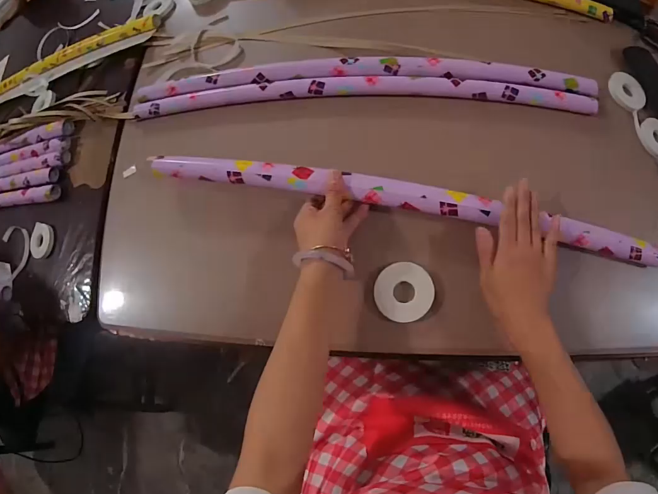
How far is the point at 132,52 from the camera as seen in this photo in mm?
613

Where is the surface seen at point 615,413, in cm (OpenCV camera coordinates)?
(100.3, 55.3, 98.2)

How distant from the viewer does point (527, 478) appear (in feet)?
1.218

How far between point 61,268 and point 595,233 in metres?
0.814

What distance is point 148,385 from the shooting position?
3.939ft

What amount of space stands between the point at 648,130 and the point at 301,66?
52.8 centimetres

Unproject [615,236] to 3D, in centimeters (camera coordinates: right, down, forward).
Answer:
(35.4, -2.3, 38.5)

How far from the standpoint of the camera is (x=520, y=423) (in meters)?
0.453

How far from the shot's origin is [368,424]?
49.3cm

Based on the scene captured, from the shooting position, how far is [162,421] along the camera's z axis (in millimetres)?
1291

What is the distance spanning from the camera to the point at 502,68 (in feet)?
1.502

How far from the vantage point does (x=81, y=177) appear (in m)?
0.579

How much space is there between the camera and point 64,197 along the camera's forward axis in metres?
0.581

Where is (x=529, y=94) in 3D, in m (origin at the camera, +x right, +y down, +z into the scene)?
(0.267, -0.214, 0.447)
